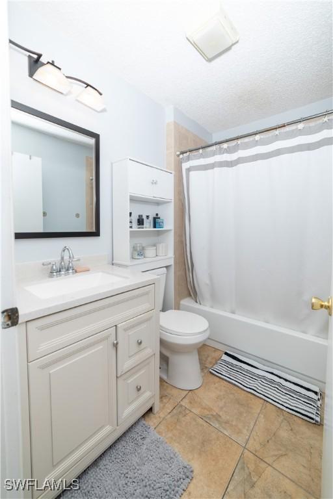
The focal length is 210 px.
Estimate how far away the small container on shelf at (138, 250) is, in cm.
189.2
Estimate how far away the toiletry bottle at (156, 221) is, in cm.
205.5
